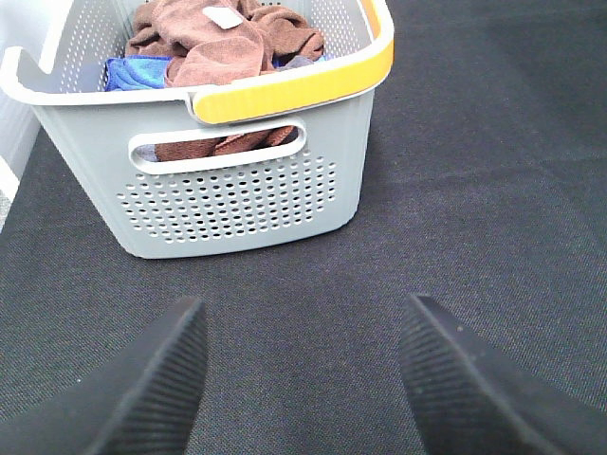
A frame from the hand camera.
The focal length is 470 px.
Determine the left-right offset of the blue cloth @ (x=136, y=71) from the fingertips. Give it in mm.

166 mm left.

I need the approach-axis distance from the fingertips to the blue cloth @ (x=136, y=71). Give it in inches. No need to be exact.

16 in.

